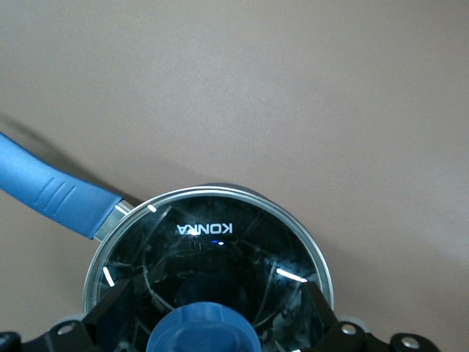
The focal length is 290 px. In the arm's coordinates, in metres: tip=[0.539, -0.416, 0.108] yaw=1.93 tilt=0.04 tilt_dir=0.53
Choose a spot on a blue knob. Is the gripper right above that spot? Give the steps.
Blue knob: pixel (202, 330)
Where the gripper would land: (221, 266)
Offset right in the picture ≈ -0.009 m
Offset up in the picture ≈ -0.015 m
Picture right, in the arm's axes = (cos(yaw), sin(yaw)) = (cos(1.93), sin(1.93)) = (-0.352, 0.936)
Picture up, in the arm's axes = (-sin(yaw), cos(yaw)) = (-0.936, -0.352)
Move = offset right * picture right + offset up * picture up = -0.009 * (-0.352, 0.936) + (-0.015) * (-0.936, -0.352) = (0.017, -0.003) m
Goal = tip + move = (0.539, -0.416) + (0.017, -0.003) = (0.556, -0.419) m
Distance to move = sqrt(0.017^2 + (-0.003)^2) = 0.017 m
Lined up (within 0.02 m)? 0.017 < 0.02, so yes
